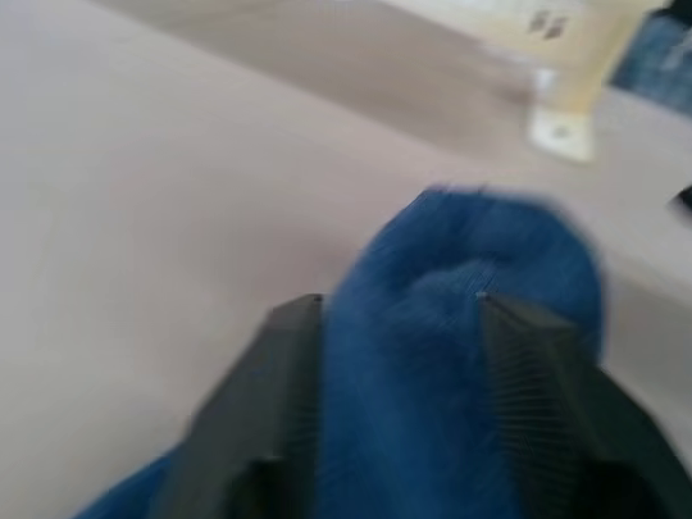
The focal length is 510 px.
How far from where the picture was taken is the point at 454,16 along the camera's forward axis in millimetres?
269

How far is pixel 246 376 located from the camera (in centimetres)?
7.2

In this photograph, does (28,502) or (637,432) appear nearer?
(637,432)

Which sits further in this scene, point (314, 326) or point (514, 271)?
point (514, 271)

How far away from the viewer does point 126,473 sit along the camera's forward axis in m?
0.109

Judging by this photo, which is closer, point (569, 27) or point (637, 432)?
point (637, 432)

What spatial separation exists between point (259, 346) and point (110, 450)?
61mm

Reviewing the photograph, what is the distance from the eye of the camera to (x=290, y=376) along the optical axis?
70mm

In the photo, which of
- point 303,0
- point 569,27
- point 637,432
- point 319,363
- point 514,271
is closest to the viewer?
point 637,432

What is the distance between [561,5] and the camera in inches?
9.46

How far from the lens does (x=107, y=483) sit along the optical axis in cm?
10.7

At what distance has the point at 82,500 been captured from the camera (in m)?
0.103

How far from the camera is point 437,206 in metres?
0.124

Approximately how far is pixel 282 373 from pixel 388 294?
49 mm

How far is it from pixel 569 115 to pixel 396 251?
0.295 metres

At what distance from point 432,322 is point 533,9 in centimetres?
20.6

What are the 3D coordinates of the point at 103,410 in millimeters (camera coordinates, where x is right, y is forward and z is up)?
(-58, 120, -36)

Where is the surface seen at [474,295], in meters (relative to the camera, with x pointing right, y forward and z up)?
(0.029, 0.114, -0.008)

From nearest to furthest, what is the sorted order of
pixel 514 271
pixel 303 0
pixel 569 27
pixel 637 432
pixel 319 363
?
pixel 637 432 < pixel 319 363 < pixel 514 271 < pixel 569 27 < pixel 303 0

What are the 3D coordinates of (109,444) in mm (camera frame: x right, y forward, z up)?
(-54, 114, -42)

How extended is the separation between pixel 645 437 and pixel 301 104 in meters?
0.245

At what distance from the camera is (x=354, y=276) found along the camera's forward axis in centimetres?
12.5
